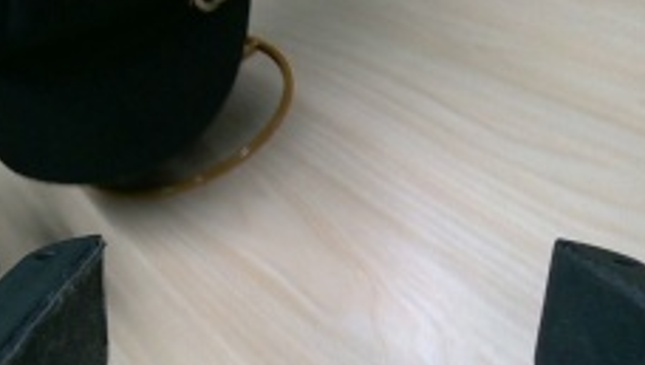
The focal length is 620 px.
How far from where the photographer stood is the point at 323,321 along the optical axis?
280mm

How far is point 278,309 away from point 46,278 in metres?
0.217

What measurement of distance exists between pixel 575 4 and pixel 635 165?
0.438ft

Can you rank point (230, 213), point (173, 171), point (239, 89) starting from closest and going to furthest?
1. point (230, 213)
2. point (173, 171)
3. point (239, 89)

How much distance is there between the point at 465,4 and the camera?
0.419 m

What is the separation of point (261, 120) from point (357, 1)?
0.417 feet

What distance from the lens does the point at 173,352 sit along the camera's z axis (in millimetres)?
285

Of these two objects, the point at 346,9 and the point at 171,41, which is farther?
the point at 346,9

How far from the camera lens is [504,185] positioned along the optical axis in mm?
310

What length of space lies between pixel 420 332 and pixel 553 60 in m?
0.185

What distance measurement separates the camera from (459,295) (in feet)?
0.900

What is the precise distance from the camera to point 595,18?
37.9cm

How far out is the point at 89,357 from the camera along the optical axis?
8.4 centimetres

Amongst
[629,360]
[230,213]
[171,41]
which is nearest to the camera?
[629,360]

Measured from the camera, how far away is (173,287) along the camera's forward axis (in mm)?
312

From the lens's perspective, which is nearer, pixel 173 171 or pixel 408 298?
pixel 408 298

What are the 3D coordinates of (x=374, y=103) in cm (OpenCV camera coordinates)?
(3.0, -4.6, 37.2)

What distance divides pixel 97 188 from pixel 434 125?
0.209 metres

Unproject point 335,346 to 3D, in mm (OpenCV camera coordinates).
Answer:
(5, 73, 270)

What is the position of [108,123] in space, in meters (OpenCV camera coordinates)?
(-0.102, -0.028, 0.286)

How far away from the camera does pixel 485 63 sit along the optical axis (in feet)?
1.227

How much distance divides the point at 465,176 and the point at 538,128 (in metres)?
0.048

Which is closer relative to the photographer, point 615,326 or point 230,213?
point 615,326
